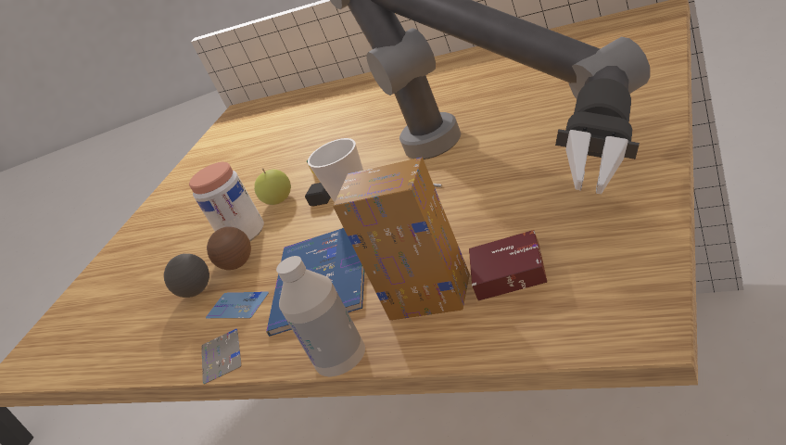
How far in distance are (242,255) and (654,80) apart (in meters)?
0.688

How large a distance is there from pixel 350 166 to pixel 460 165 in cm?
17.2

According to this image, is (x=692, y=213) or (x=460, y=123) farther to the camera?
(x=460, y=123)

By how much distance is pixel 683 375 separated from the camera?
73.4 centimetres

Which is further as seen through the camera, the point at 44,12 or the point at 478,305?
the point at 44,12

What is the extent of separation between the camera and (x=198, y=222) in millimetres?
1380

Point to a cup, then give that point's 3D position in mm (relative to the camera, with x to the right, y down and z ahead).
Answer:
[335,170], at (-85, -78, 1152)

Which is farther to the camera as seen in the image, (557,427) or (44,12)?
(44,12)

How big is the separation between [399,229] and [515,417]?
977 millimetres

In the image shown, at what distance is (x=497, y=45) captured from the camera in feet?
3.607

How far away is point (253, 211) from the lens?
1.241m

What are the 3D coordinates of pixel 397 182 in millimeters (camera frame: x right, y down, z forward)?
(5, -44, 846)

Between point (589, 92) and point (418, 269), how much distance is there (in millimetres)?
324

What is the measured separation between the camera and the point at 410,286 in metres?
0.904

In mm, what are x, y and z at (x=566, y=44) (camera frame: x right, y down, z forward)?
(240, -246, 1062)

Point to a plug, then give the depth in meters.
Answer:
(317, 195), 1.247 meters

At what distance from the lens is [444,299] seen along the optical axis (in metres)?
0.906

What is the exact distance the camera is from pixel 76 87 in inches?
176.45

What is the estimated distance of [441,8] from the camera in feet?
3.670
